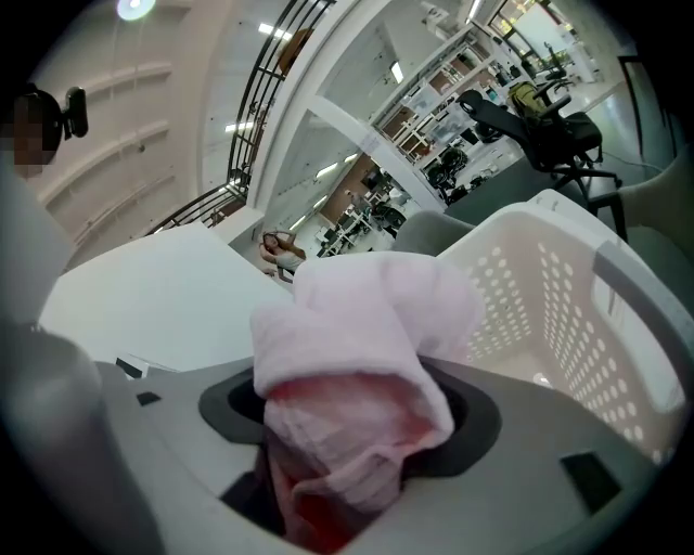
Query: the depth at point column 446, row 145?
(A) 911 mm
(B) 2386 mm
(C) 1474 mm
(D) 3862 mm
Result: C
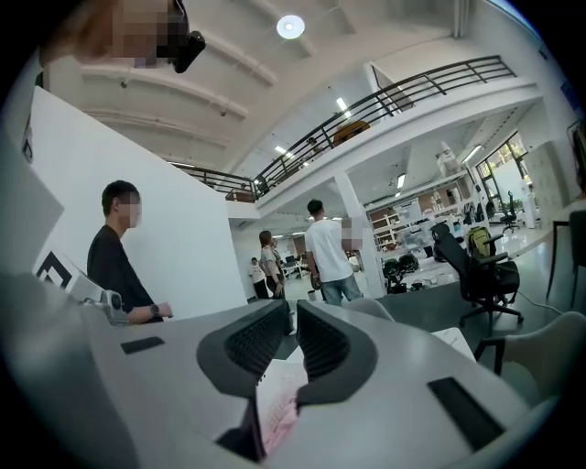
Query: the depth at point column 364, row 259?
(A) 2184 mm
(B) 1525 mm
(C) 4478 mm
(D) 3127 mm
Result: A
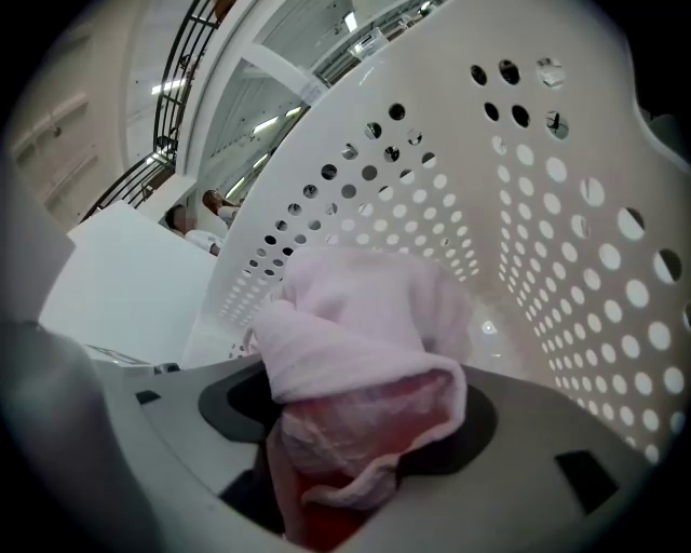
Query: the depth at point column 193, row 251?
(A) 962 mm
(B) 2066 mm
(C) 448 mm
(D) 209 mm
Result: A
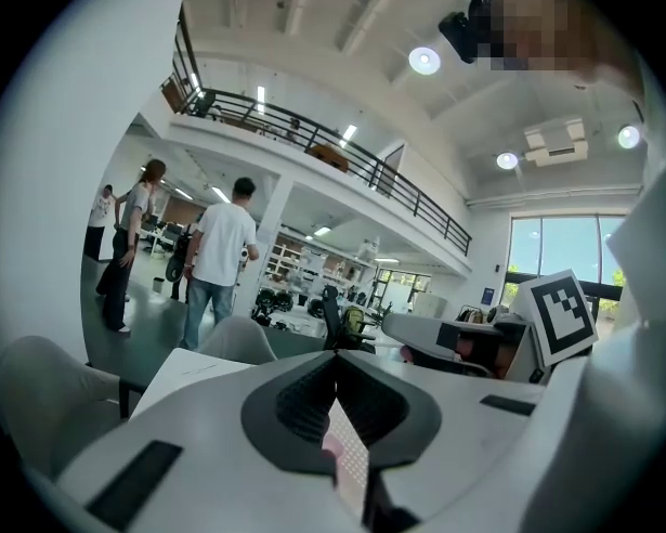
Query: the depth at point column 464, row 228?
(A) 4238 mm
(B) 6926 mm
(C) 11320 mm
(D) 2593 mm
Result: A
